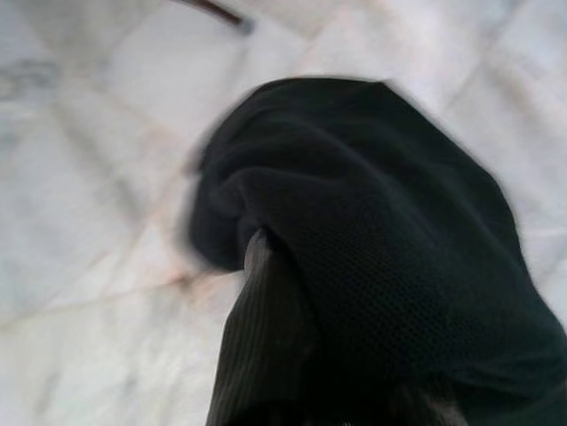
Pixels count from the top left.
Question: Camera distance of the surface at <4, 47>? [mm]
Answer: About 820 mm

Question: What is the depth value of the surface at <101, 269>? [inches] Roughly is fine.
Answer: About 28 in

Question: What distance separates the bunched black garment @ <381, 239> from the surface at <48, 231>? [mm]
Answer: About 873 mm

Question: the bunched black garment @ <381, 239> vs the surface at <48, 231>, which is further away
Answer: The surface at <48, 231>

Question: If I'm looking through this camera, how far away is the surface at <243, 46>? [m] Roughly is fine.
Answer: About 0.69 m

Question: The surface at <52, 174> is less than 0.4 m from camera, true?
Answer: No

